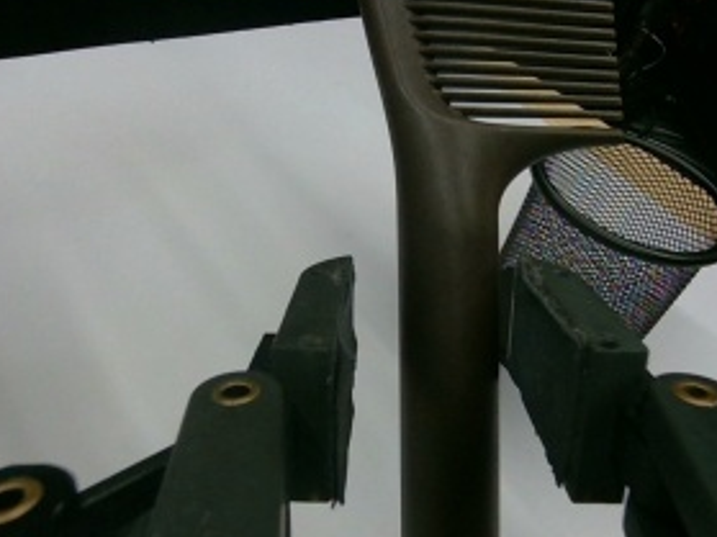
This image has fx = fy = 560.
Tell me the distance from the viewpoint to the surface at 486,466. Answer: Roughly 89 mm from the viewpoint.
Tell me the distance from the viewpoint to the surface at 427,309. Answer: Roughly 85 mm from the viewpoint.
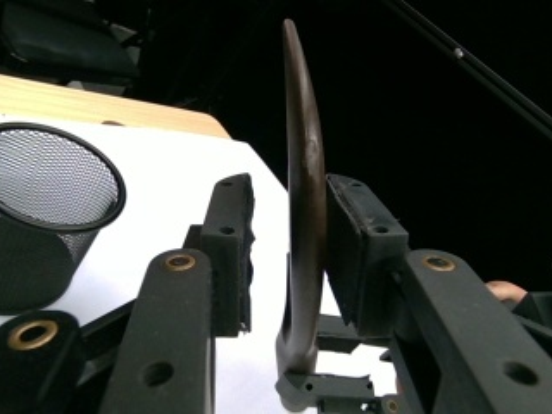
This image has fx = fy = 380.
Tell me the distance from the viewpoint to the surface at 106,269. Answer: Roughly 316 mm from the viewpoint.
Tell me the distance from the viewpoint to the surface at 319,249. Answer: Roughly 90 mm from the viewpoint.
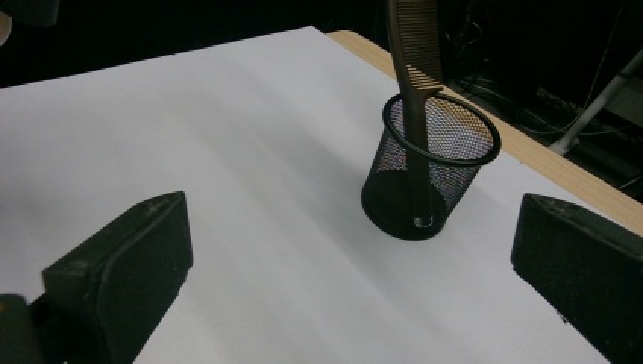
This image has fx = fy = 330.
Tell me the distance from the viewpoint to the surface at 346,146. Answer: Roughly 366 mm from the viewpoint.
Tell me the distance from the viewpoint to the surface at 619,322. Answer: Roughly 62 mm from the viewpoint.
